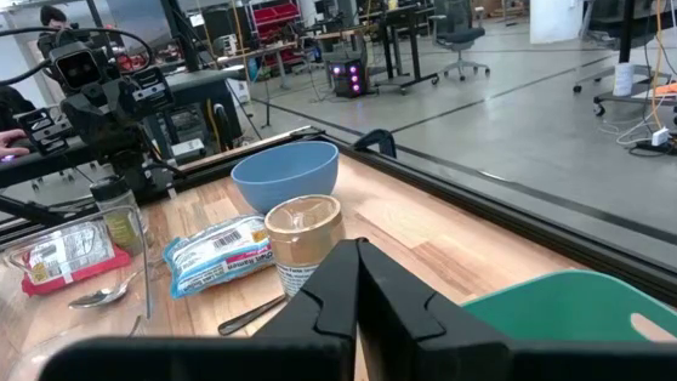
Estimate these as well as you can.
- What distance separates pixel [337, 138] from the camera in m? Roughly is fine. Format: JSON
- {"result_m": 0.8}
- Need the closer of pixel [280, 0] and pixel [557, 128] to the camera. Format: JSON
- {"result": "pixel [557, 128]"}
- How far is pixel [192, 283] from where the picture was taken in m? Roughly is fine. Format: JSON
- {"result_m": 0.4}
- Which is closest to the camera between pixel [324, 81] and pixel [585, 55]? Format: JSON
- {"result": "pixel [585, 55]"}
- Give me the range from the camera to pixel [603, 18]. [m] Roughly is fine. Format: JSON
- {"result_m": 3.5}
